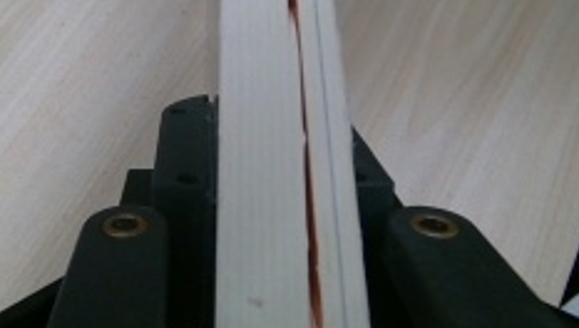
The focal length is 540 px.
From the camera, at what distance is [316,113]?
3.05 inches

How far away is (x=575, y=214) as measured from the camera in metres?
0.210

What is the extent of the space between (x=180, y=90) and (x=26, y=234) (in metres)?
0.074

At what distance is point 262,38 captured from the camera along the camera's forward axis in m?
0.080

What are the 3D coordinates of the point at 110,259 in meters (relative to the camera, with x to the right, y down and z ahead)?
(-0.023, 0.012, 0.067)

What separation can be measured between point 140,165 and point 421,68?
11.4 centimetres

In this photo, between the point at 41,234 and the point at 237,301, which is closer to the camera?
the point at 237,301

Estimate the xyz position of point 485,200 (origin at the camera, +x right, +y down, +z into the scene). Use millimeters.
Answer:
(68, 12, 206)

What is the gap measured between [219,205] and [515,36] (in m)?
0.194

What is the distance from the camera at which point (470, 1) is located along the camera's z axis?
0.230 meters

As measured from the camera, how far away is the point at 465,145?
8.30 inches

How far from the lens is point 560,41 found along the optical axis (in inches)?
9.11

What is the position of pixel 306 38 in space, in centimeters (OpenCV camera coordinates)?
(0.2, -1.9, 8.1)

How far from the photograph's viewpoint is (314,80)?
0.259 feet

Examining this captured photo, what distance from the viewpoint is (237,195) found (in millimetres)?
72

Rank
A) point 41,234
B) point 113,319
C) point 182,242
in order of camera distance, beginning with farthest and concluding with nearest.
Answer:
point 41,234
point 182,242
point 113,319

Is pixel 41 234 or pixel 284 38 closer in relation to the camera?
pixel 284 38

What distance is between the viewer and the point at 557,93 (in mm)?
224

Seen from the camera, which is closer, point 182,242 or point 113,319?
point 113,319

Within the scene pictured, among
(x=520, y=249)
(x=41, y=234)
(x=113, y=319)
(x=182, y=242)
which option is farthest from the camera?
(x=520, y=249)

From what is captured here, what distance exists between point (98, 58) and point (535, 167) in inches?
6.57

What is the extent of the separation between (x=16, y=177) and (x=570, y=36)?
222 mm
